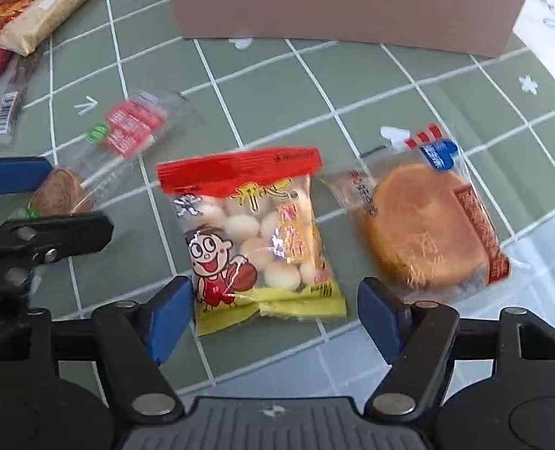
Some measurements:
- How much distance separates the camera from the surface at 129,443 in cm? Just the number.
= 5.0
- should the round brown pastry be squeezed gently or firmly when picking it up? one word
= Gently
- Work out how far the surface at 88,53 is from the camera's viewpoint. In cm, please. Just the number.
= 23.2
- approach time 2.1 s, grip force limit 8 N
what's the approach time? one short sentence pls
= The approach time is 2.1 s.
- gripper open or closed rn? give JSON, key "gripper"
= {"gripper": "open"}
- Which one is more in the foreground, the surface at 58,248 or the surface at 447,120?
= surface at 58,248
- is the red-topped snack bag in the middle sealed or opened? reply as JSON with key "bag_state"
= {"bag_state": "sealed"}
